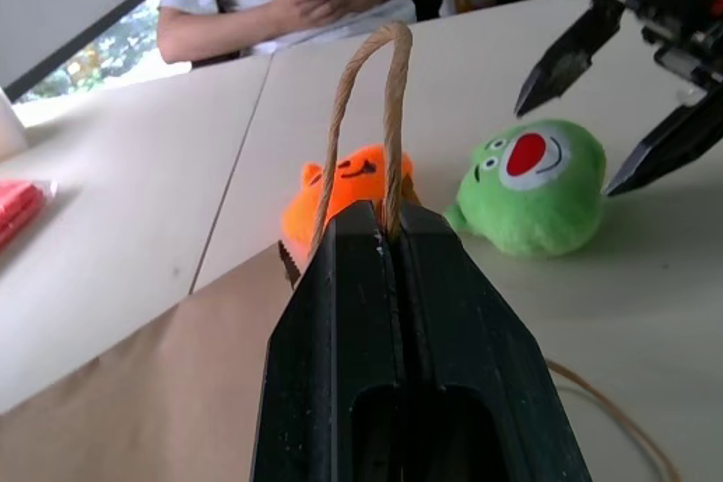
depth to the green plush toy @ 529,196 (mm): 290
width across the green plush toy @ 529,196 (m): 0.076
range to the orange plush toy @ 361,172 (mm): 342
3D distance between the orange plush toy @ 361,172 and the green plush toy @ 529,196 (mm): 100
